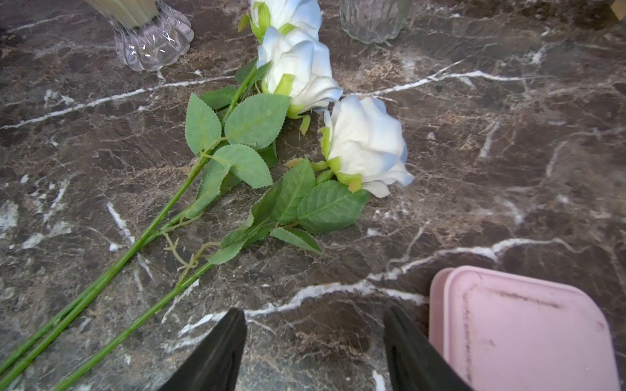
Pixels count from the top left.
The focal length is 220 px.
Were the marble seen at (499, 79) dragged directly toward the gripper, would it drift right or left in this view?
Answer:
Left
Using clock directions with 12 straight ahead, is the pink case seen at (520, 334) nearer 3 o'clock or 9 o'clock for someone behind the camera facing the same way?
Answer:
3 o'clock
